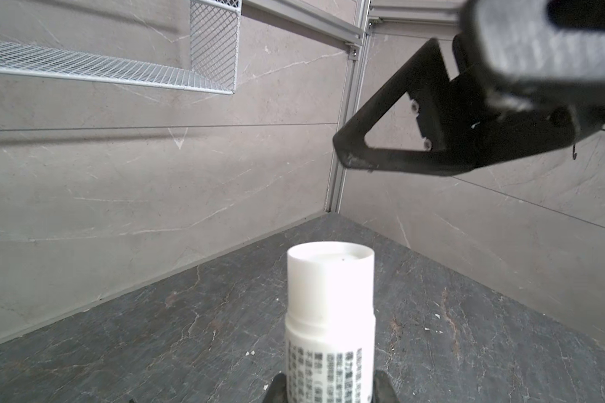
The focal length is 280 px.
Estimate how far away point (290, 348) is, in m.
0.073
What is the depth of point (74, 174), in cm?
36.0
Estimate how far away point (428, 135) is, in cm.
15.6
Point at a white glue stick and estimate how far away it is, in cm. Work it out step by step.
Pixel: (330, 322)
Endpoints: (286, 370), (372, 370)
Size in pixels = 372 - 286 = 86 px
Actual size ≈ 2.3 cm
Depth = focal length * actual size / size in pixels = 280 * 2.3 / 86 = 7.5 cm
